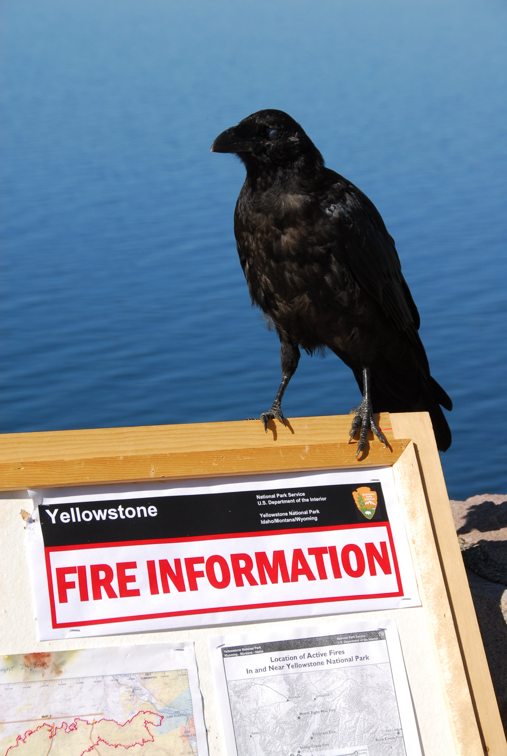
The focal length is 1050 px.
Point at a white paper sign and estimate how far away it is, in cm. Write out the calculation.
Location: (217, 553)
Endpoints: (33, 564), (404, 540)
Size in pixels = √((404 − 33)² + (564 − 540)²) = 372 px
True size ≈ 42.5 cm
Depth = focal length × true size / size in pixels = 1050 × 42.5 / 372 = 120.0 cm
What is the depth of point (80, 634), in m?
1.146
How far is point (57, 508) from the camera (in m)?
1.180
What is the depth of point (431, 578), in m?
1.238
